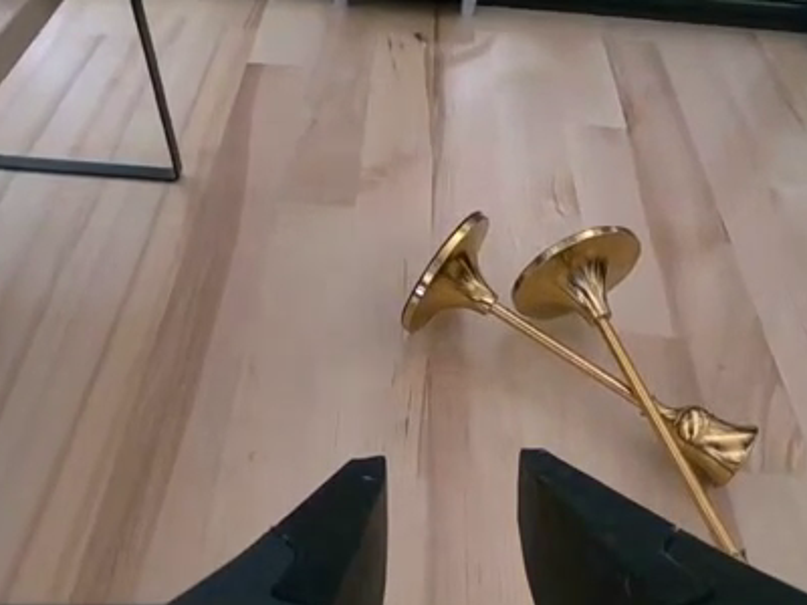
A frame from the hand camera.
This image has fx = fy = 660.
> Are the gripper and the gold holder at (452, 289) aligned to within 1cm? Answer yes or no.
no
> what's the forward distance to the gold holder at (452, 289) from the fingertips along the gripper's axis
about 20.2cm
